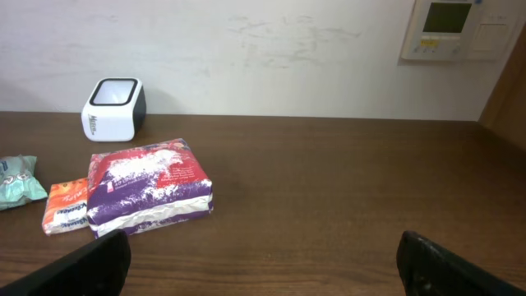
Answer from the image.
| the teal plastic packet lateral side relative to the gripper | Left |
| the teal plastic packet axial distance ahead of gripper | 185 millimeters |
